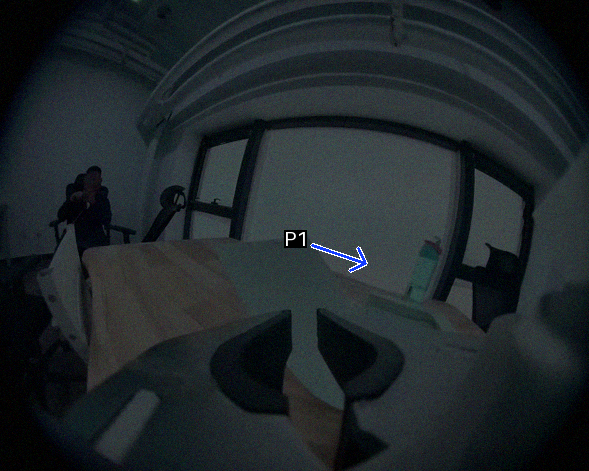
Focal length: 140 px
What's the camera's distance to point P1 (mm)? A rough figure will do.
866 mm
